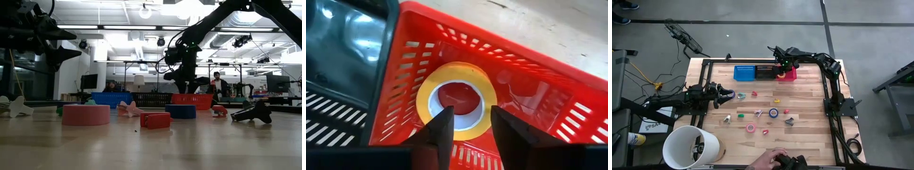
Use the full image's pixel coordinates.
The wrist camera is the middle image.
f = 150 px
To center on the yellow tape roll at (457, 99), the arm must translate left.
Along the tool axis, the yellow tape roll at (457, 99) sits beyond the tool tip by 2.8 centimetres.
